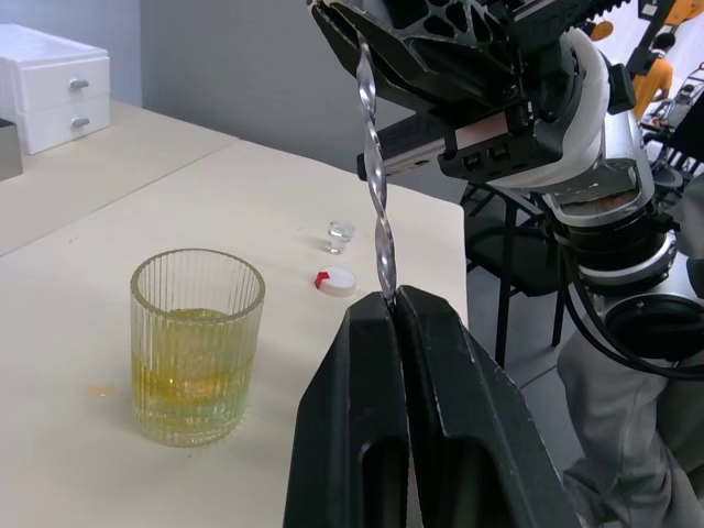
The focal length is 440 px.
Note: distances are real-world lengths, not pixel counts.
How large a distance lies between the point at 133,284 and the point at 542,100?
0.207m

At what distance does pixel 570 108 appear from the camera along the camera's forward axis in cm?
14.9

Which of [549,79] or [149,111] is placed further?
[149,111]

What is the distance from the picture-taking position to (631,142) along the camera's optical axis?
20.7 cm

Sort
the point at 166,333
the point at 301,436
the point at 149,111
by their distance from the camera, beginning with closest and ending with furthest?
the point at 301,436 → the point at 166,333 → the point at 149,111

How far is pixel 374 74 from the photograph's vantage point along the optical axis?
0.399 ft

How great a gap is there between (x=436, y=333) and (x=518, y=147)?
0.306 feet

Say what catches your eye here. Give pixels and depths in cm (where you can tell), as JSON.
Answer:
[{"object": "small clear stopper", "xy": [341, 232]}, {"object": "white cap", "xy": [334, 282], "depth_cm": 42.1}]

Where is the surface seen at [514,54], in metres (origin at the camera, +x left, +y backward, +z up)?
(-0.050, -0.133, 0.064)

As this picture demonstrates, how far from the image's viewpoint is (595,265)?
264 millimetres

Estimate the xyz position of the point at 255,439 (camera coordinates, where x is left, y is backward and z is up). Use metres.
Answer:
(0.062, -0.273, -0.112)

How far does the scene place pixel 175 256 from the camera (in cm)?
25.5

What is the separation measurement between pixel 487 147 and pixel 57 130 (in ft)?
1.868

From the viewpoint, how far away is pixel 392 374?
6.3 centimetres

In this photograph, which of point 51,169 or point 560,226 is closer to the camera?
point 560,226

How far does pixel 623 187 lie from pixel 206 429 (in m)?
0.261

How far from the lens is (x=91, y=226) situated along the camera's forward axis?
16.63 inches

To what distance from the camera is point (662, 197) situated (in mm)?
255
